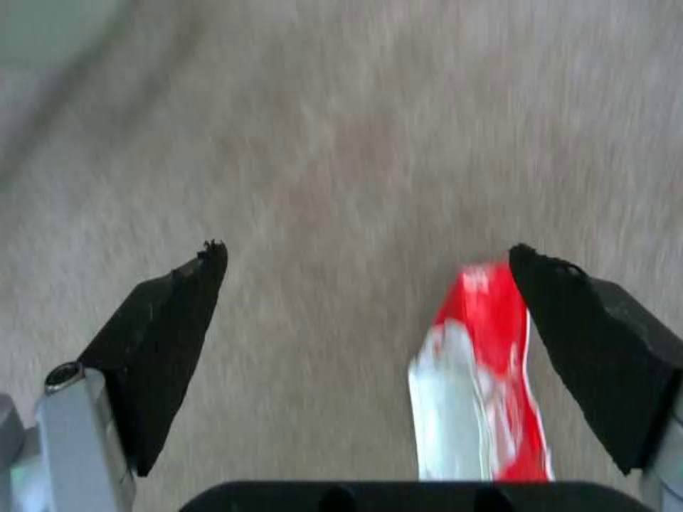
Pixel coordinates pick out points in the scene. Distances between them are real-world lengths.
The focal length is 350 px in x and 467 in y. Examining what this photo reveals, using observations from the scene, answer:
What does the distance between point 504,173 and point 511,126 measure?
0.032 metres

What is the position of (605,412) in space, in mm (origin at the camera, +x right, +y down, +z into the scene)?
(65, 29, 85)

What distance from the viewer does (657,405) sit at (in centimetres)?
7.2

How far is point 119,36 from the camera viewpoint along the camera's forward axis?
365 mm

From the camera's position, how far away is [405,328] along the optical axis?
0.269 m

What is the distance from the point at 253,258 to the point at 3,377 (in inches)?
9.53

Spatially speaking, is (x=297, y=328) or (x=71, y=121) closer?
(x=297, y=328)

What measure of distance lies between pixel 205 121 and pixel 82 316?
0.173m

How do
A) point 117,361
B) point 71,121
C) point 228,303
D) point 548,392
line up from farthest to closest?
point 71,121 → point 228,303 → point 548,392 → point 117,361

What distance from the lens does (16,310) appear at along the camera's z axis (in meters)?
0.320

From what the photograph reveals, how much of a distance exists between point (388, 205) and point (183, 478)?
0.761 feet

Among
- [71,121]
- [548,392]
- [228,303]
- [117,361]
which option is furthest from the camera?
[71,121]

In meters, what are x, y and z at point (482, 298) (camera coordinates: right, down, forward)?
(0.090, 0.020, 0.224)

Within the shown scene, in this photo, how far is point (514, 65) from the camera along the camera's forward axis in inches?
11.68

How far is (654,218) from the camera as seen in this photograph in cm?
25.8

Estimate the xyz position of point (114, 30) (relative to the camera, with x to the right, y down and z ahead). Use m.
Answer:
(-0.244, -0.182, 0.368)

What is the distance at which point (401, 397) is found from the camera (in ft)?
0.851

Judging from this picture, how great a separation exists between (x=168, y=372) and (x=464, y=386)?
0.174 meters

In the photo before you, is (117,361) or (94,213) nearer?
(117,361)

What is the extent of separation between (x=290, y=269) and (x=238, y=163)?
9.2cm

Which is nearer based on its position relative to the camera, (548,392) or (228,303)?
(548,392)

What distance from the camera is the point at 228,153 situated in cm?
32.0

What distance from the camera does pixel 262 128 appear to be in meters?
0.320
